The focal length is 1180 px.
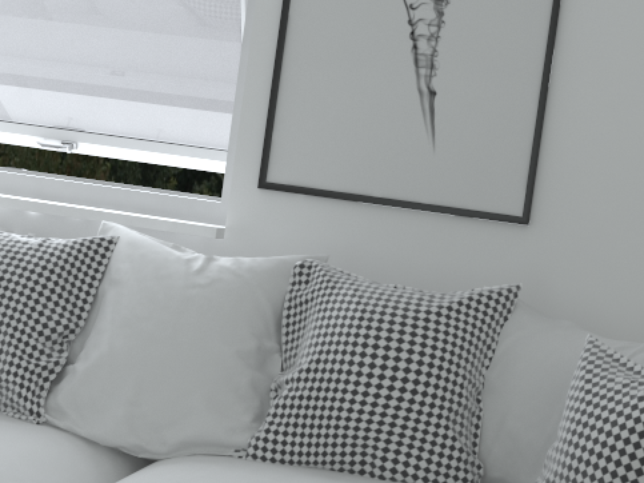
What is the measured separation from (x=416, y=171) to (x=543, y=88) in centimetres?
38

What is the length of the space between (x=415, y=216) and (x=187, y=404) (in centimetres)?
84

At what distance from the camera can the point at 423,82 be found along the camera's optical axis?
305 cm

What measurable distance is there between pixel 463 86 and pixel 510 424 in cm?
95

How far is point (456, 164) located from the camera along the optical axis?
303 centimetres

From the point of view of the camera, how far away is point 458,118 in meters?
3.03

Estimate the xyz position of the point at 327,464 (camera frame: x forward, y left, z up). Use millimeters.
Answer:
(2493, -12, -471)

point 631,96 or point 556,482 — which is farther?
point 631,96

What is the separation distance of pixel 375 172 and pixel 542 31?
557mm

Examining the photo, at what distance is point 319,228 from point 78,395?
81cm

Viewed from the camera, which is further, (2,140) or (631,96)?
(2,140)

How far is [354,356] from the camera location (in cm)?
252

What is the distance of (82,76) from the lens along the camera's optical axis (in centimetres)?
373

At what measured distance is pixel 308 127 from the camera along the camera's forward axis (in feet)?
10.2

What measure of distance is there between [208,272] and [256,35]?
750 mm

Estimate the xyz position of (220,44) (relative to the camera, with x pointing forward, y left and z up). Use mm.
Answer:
(3543, 301, 586)

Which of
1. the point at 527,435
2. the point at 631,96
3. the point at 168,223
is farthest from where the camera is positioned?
the point at 168,223

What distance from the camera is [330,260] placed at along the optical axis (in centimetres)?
312

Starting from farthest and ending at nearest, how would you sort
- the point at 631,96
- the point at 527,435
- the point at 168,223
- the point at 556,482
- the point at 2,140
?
1. the point at 2,140
2. the point at 168,223
3. the point at 631,96
4. the point at 527,435
5. the point at 556,482

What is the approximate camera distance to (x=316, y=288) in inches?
107

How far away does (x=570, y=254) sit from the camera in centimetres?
298

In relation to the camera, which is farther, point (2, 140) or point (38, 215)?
point (2, 140)

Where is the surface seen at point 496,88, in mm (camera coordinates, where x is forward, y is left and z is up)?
(3012, -447, 391)
